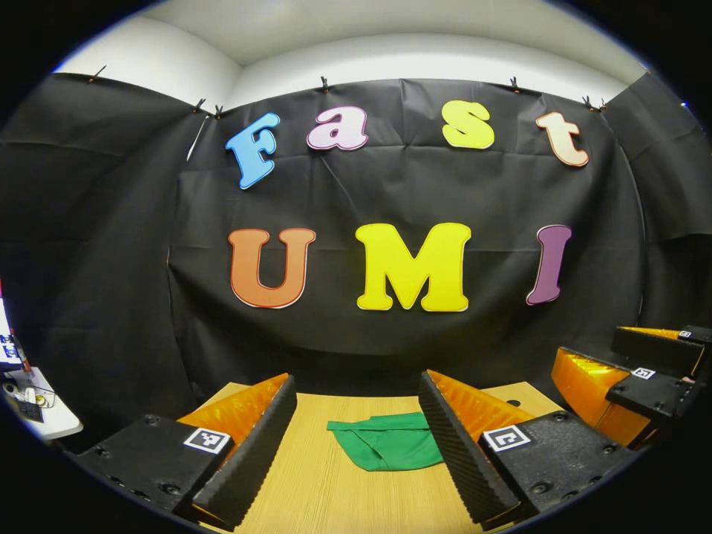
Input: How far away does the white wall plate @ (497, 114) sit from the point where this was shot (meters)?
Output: white wall plate not found
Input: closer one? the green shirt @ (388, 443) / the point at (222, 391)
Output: the green shirt @ (388, 443)
